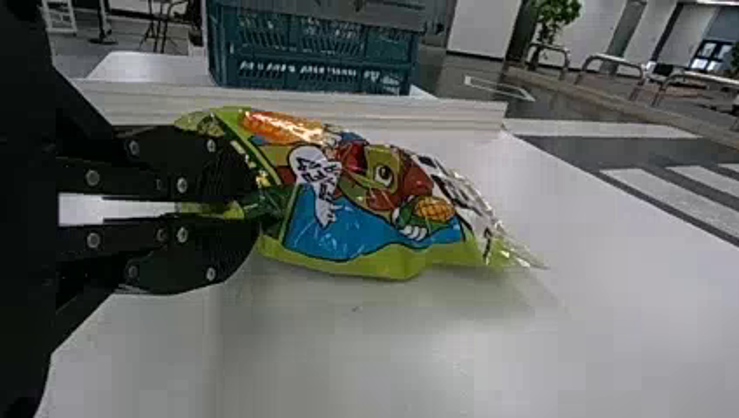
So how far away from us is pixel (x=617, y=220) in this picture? 375 mm.
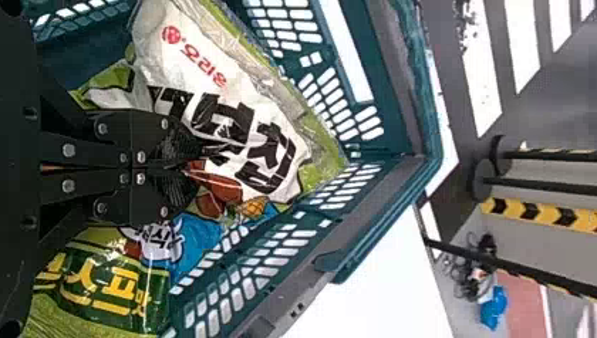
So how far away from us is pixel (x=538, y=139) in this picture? 2964 mm.
